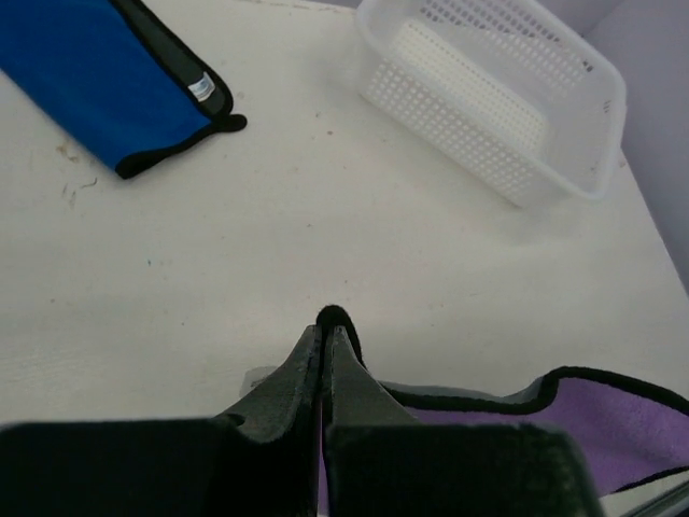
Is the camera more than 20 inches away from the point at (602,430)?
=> no
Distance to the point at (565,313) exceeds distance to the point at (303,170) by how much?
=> 2.8 inches farther.
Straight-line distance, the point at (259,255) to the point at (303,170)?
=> 4.4 inches or so.
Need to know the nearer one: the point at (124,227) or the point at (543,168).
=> The point at (124,227), I think.
